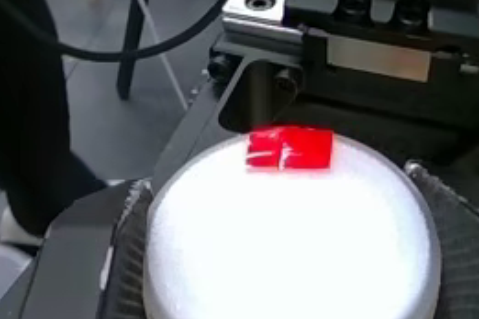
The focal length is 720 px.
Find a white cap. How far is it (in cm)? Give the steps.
Pixel: (292, 283)
Edge pixels: (147, 304), (434, 304)
Size in pixels = 434 - 147 = 287 px
Physical size ~ 3.2 cm
Depth = focal length * physical size / size in pixels = 720 * 3.2 / 287 = 8.0 cm
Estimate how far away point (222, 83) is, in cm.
14.3
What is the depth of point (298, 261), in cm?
8.1
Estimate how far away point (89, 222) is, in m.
0.082
